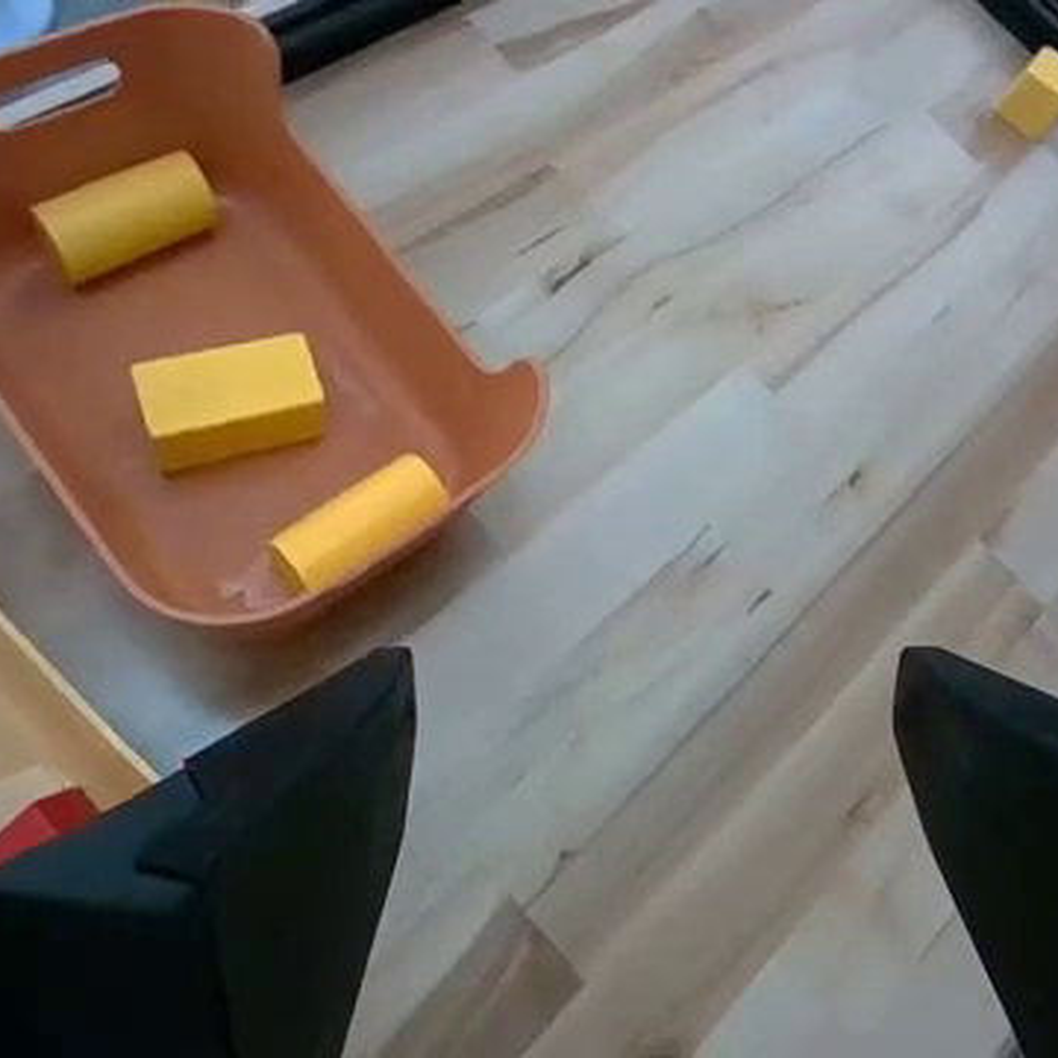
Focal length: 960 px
which nearer the small orange bin seen at (292, 268) or the yellow block seen at (233, 398): yellow block
the yellow block seen at (233, 398) grip opening (cm): 3.7
the yellow block seen at (233, 398) long side (cm): 6.0
d(the small orange bin seen at (292, 268), the yellow block seen at (233, 398)) (cm): 7.9
